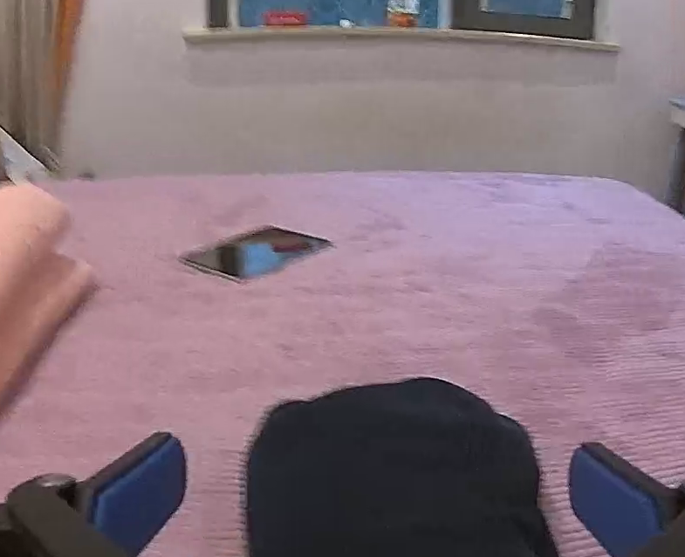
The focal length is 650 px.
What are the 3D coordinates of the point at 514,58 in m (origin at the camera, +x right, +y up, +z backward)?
(0.684, 0.889, -2.462)

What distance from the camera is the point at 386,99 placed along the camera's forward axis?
2474 mm

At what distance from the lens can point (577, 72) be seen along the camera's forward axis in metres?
2.492

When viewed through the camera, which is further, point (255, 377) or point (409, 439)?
point (255, 377)

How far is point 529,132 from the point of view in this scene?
100.40 inches

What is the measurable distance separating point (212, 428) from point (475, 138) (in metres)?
2.090

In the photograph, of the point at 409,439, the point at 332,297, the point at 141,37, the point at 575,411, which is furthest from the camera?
the point at 141,37

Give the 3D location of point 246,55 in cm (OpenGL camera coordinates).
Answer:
(-37.4, 85.2, -238.1)

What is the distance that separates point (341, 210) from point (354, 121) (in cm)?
110.6

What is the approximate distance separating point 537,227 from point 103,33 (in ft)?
6.057

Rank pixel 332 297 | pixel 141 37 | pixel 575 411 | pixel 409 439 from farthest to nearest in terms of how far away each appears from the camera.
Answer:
pixel 141 37 > pixel 332 297 > pixel 575 411 > pixel 409 439

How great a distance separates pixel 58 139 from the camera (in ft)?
7.877

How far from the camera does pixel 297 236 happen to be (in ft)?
4.318

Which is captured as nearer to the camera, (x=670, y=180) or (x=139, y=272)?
(x=139, y=272)

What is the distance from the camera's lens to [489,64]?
2460mm

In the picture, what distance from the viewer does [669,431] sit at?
66.8 cm

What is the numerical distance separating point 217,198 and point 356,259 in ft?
1.804

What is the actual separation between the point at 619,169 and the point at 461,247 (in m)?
1.742

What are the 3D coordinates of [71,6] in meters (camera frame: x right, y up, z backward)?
(-1.052, 1.040, -2.195)

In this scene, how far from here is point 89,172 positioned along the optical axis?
246.2cm

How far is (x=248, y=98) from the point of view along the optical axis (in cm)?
243.0

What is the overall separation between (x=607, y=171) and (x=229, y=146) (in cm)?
158.5
